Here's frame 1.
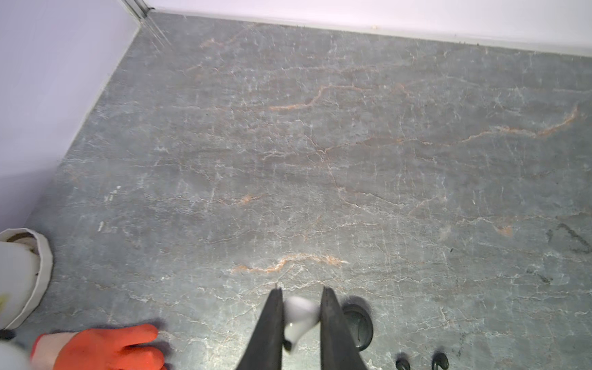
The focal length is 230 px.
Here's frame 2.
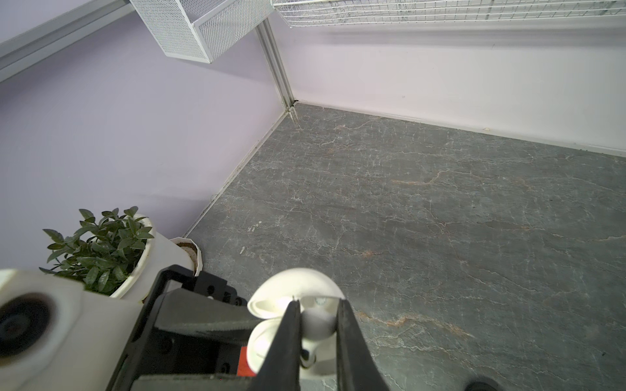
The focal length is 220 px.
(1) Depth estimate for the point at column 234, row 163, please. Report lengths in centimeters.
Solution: Approximately 67.3 centimeters.
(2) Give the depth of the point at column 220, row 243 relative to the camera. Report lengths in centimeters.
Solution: Approximately 51.3 centimeters.
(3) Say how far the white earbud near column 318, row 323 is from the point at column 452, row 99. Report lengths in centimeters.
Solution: Approximately 59.6 centimeters.
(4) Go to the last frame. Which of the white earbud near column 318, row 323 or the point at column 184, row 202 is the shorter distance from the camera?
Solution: The white earbud near column 318, row 323.
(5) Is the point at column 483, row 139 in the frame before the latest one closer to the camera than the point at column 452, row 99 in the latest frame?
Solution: Yes.
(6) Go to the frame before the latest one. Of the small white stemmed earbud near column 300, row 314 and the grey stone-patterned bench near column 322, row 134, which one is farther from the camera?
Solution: The grey stone-patterned bench.
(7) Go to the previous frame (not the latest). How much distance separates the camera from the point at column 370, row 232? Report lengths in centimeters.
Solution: Approximately 34.2 centimeters.
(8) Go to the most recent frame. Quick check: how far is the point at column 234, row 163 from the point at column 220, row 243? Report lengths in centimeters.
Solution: Approximately 25.4 centimeters.
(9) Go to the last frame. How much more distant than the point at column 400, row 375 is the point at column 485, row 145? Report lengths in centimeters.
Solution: Approximately 17.7 centimeters.
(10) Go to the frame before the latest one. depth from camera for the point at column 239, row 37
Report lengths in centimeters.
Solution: Approximately 49.2 centimeters.
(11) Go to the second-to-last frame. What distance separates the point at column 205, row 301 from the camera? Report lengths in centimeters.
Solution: Approximately 35.6 centimeters.
